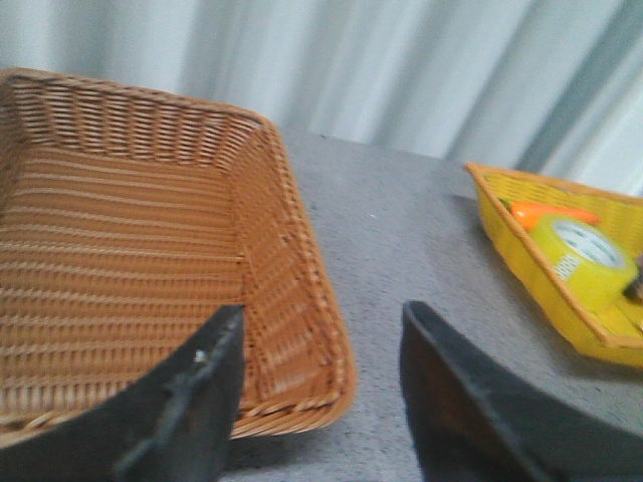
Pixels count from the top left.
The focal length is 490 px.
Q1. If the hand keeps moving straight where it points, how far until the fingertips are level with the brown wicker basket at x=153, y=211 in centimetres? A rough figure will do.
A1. 28 cm

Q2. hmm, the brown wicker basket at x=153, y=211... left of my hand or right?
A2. left

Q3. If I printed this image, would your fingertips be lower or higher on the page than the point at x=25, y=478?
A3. higher

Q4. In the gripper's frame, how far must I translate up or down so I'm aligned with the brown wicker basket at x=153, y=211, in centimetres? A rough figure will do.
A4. down by 6 cm

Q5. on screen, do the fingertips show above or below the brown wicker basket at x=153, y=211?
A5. below

